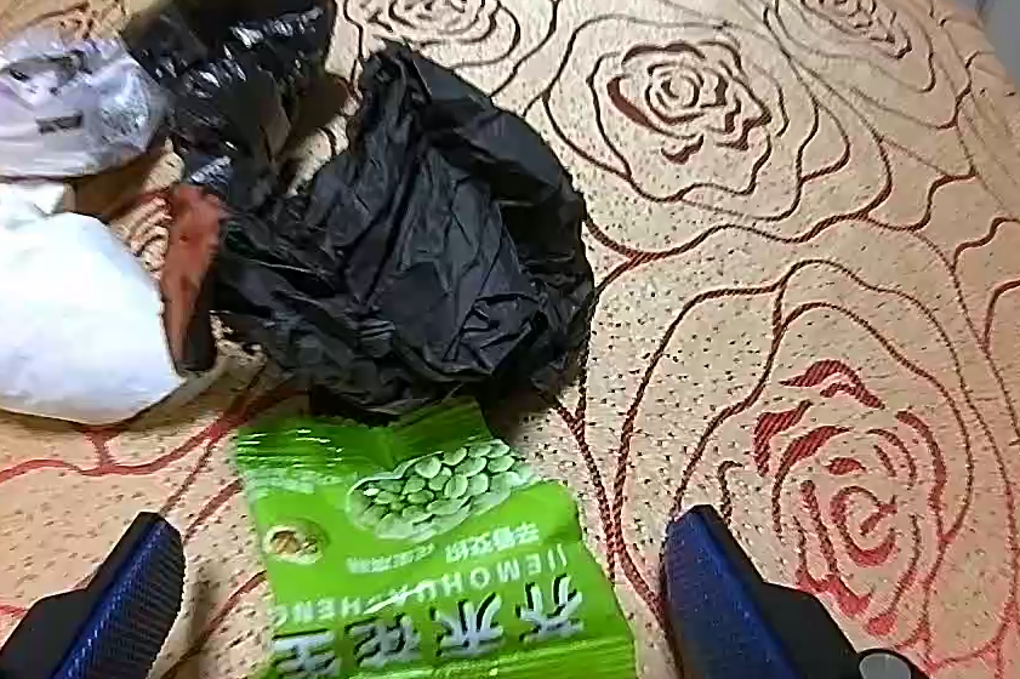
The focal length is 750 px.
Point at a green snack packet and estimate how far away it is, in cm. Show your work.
Pixel: (433, 554)
Edge pixels: (261, 559), (585, 542)
Size in pixels = √((585 − 261)² + (559 − 542)²) = 324 px
Physical size ≈ 4.9 cm
Depth = focal length × physical size ÷ size in pixels = 750 × 4.9 ÷ 324 = 11.3 cm
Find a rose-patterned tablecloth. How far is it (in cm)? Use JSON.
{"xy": [858, 215], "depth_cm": 18.7}
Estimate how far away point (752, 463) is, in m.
0.140
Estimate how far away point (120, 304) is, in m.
0.139
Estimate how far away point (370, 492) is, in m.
0.122
